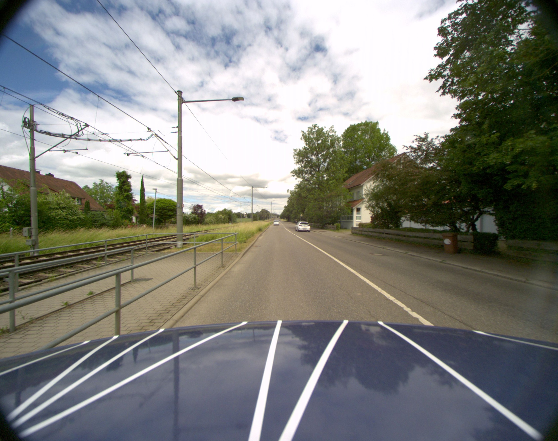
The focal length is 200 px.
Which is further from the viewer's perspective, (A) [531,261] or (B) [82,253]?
(B) [82,253]

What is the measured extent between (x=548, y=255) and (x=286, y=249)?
980cm

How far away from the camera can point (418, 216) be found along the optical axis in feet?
35.8

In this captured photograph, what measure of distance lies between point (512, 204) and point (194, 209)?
55495 millimetres

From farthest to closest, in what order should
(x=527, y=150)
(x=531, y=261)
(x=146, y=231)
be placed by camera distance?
(x=146, y=231) → (x=531, y=261) → (x=527, y=150)

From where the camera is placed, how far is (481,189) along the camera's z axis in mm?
6724

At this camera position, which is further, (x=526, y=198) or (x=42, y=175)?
(x=42, y=175)

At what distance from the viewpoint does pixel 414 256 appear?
29.8 ft

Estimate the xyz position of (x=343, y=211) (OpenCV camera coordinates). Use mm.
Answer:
(9723, -1696, 30128)

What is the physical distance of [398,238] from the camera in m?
13.3

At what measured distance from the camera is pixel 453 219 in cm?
908

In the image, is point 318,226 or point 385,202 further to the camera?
point 318,226

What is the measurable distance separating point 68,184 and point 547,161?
50.8 meters

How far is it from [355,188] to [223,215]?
186ft

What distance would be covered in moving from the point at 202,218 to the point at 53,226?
35.0 m

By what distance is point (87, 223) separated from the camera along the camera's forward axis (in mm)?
21659

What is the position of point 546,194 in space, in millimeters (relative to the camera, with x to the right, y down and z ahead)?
(7762, -807, 5719)

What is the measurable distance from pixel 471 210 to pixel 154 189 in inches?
1243

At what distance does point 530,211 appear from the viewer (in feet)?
20.2

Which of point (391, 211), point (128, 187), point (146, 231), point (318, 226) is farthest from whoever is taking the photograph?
point (318, 226)

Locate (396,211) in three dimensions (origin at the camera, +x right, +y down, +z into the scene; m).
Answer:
(8.32, -0.78, 14.02)

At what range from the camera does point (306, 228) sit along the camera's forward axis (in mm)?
25093

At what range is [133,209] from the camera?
1150 inches
